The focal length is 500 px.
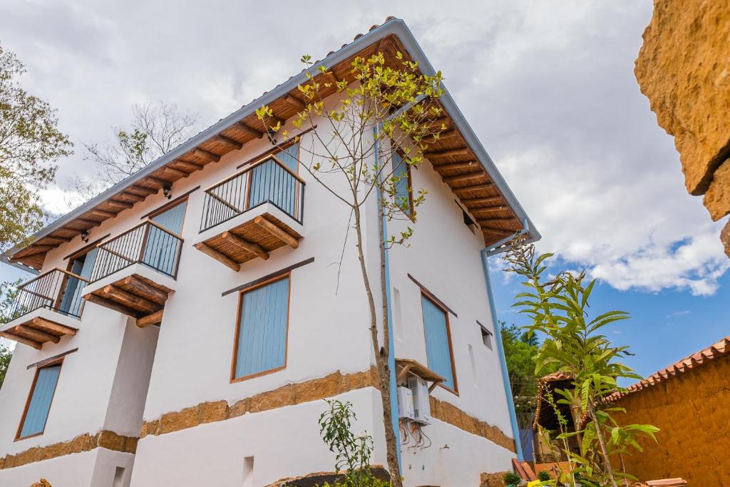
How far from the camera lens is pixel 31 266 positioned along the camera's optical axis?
46.6 ft

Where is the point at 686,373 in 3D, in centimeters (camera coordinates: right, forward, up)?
(415, 646, -167)

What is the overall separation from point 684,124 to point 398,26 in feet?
24.0

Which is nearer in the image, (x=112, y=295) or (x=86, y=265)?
(x=112, y=295)

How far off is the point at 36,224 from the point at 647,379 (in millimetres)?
11881

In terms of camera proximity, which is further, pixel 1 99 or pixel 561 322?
pixel 1 99

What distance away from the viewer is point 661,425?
7.03m

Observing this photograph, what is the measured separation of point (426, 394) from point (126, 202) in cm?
906

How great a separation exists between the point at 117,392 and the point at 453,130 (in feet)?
27.1

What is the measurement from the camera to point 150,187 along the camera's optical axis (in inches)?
468

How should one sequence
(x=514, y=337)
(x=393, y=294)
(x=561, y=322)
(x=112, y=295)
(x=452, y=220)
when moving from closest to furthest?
(x=561, y=322)
(x=393, y=294)
(x=112, y=295)
(x=452, y=220)
(x=514, y=337)

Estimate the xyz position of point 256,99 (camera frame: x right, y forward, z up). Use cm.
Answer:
(-207, 953, 274)

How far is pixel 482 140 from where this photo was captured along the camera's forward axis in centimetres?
1077

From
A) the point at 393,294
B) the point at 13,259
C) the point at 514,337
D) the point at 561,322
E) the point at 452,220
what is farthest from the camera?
the point at 514,337

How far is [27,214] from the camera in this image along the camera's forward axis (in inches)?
406

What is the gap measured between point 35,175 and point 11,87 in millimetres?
1842

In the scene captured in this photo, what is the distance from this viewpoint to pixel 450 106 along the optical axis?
9469mm

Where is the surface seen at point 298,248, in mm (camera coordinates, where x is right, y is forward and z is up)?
(-1111, 8352, -83)

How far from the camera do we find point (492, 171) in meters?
11.1

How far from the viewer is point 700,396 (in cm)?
613

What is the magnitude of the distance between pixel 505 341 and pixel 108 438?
48.7 ft

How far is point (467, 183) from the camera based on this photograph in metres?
11.7

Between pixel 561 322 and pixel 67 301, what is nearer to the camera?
pixel 561 322
